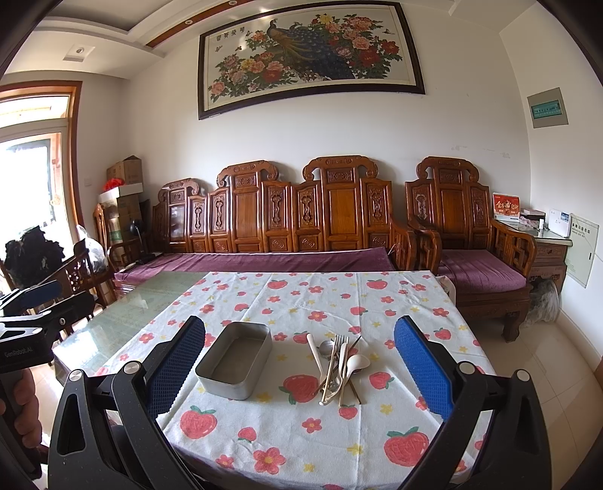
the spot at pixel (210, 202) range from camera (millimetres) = 1772
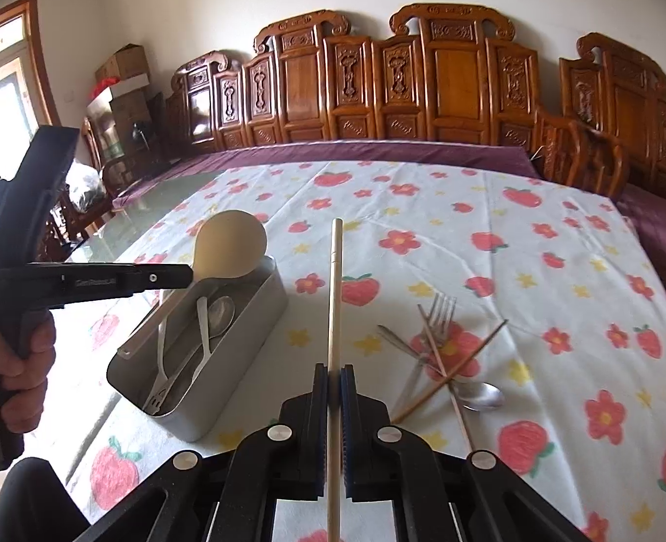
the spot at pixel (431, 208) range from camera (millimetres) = 467
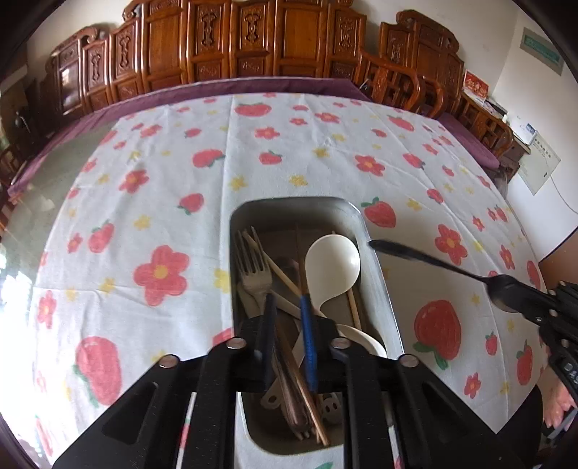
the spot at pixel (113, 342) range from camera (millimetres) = 161
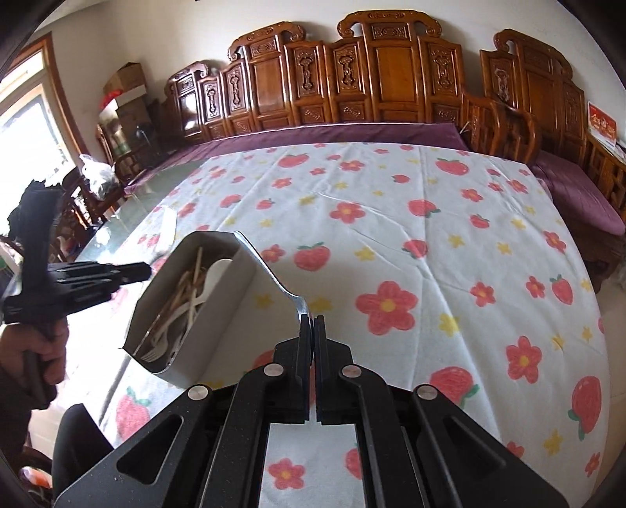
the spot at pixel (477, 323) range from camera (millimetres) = 215
